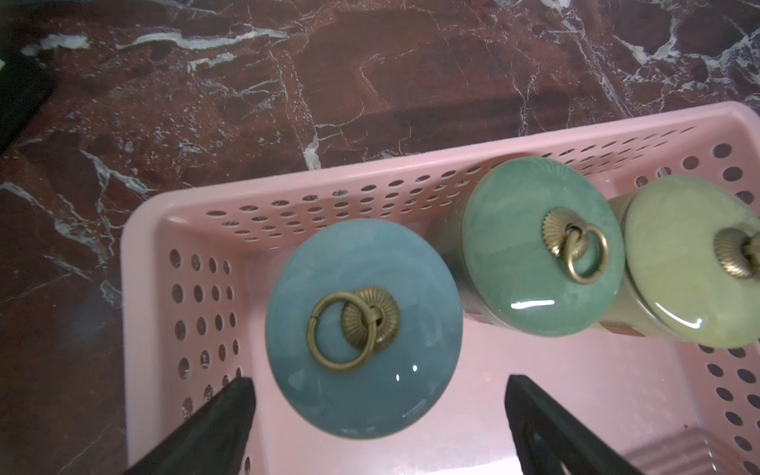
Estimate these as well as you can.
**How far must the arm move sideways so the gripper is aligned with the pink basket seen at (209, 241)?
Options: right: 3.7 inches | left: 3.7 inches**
left: 3.7 inches

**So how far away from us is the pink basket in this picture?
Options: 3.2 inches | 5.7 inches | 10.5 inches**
5.7 inches

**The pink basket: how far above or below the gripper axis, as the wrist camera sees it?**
up: 0.8 inches

